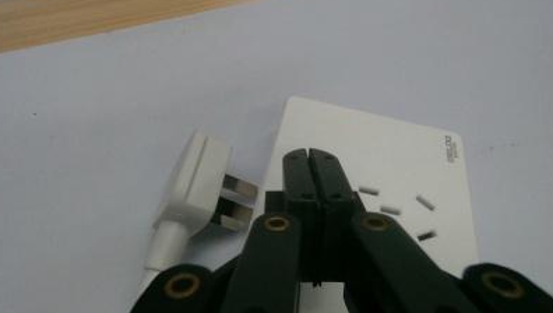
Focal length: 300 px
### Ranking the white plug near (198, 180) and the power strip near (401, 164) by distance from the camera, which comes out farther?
power strip

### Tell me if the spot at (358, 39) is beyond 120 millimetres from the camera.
yep

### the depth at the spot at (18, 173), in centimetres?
14.0

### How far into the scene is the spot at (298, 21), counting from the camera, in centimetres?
21.7

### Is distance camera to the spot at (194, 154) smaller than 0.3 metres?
yep

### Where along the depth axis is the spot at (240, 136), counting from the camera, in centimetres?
16.1

